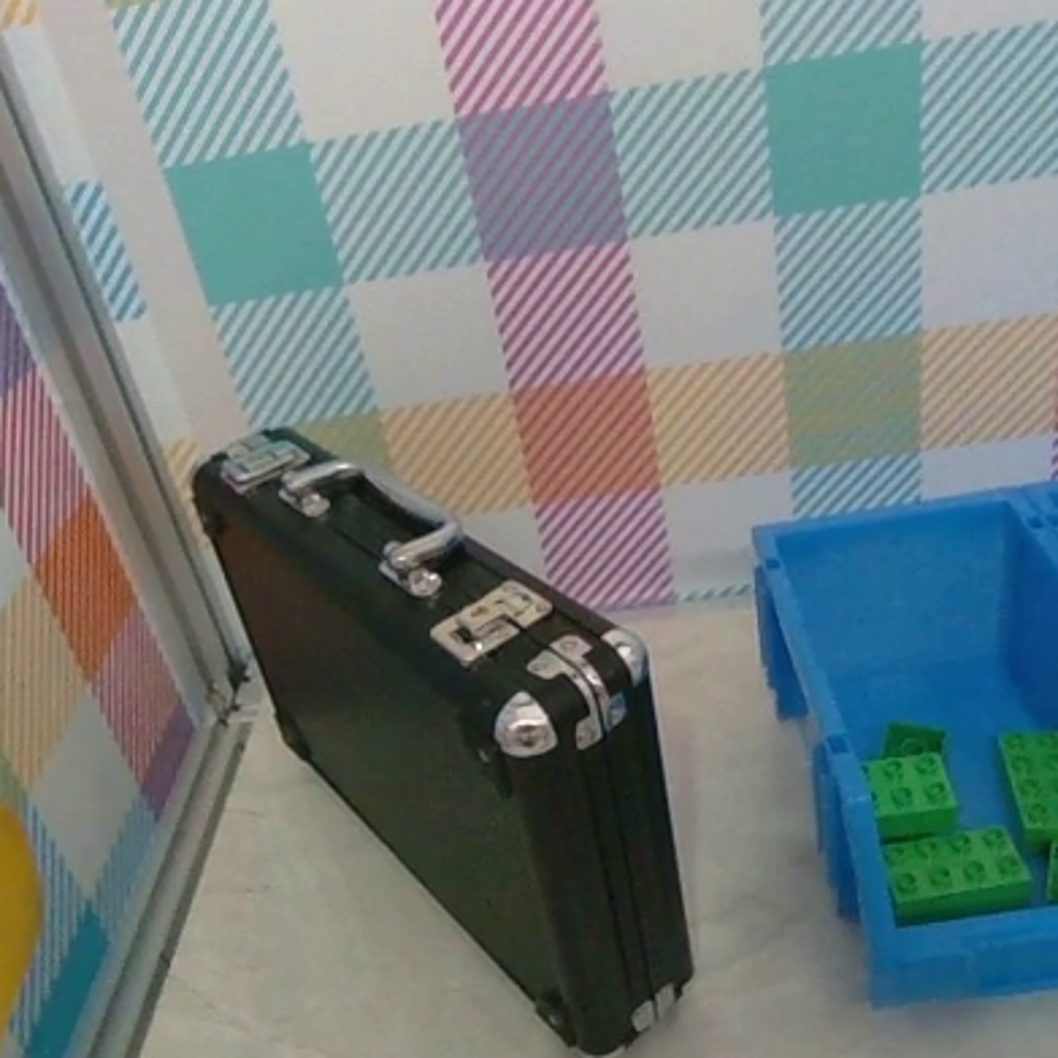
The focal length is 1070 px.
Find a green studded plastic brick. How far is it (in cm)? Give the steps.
Location: (910, 786)
Opposite edges: (905, 757), (920, 834)
Size in pixels = sqrt((920 - 905)^2 + (834 - 757)^2) = 78 px
Physical size ≈ 3.6 cm
Distance = focal length * physical size / size in pixels = 1070 * 3.6 / 78 = 49.4 cm
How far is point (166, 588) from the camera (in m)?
0.732
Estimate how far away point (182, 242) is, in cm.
63.9
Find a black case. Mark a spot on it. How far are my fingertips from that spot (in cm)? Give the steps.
Where the fingertips would meet: pixel (565, 860), depth ≈ 9.3 cm
Black case: pixel (472, 710), depth ≈ 37.2 cm
Ahead = object depth - fingertip depth = 37.2 - 9.3 = 27.9 cm
Right of the fingertips ≈ -3.0 cm
Down from the fingertips ≈ 5.3 cm
Straight-line distance = sqrt(ahead^2 + right^2 + down^2) = sqrt(27.9^2 + (-3.0)^2 + 5.3^2) = 28.6 cm
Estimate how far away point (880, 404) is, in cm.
69.3
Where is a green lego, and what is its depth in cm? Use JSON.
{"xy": [1037, 759], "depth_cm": 54.1}
